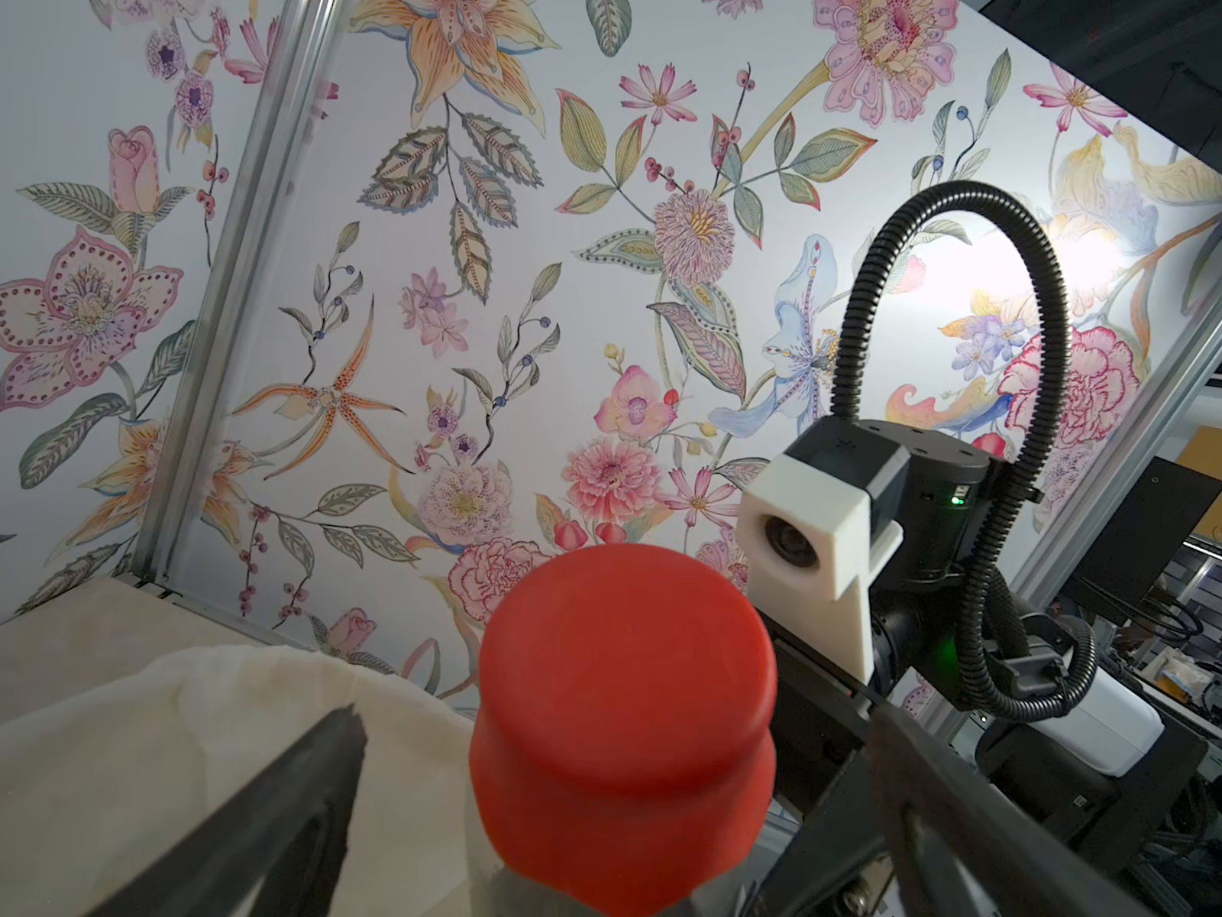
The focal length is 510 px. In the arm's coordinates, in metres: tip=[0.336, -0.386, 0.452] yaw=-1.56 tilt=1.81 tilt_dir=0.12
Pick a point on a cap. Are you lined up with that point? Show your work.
Cap: at (626, 659)
Where the gripper would land if lowered straight down: (618, 738)
Offset right in the image ≈ -0.003 m
Offset up in the image ≈ 0.009 m
Image right, in the arm's axes = (cos(yaw), sin(yaw)) = (cos(-1.56), sin(-1.56)) = (0.011, -1.000)
Image up, in the arm's axes = (-sin(yaw), cos(yaw)) = (1.000, 0.011)
Move = offset right × image right + offset up × image up = -0.003 × (0.011, -1.000) + 0.009 × (1.000, 0.011) = (0.009, 0.003) m
New position = tip + move = (0.336, -0.386) + (0.009, 0.003) = (0.345, -0.383) m
Distance to move = √(0.009² + 0.003²) = 0.009 m
Lined up (within 0.02 m)? 0.009 < 0.02, so yes
